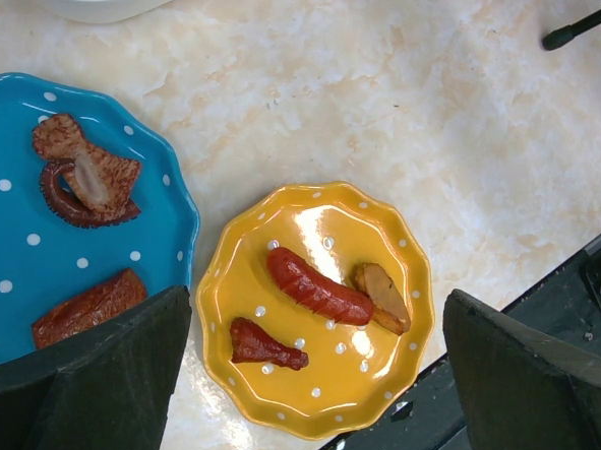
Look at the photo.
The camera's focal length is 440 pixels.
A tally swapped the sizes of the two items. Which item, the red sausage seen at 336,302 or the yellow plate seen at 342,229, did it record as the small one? the yellow plate
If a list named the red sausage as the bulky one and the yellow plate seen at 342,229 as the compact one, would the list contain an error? yes
